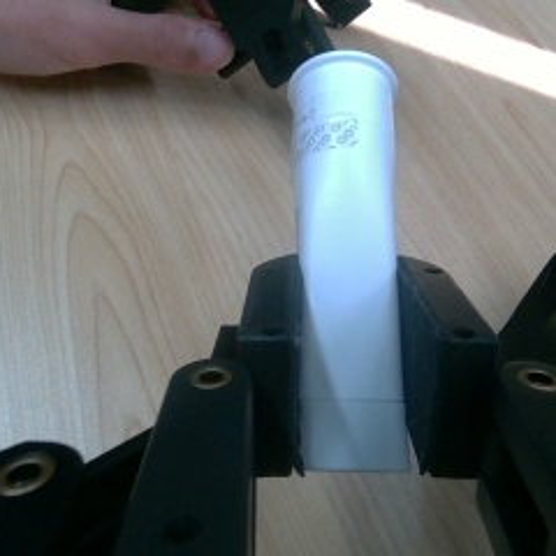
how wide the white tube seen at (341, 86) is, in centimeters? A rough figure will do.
2 cm
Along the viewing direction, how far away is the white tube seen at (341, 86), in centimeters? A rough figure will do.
12 cm
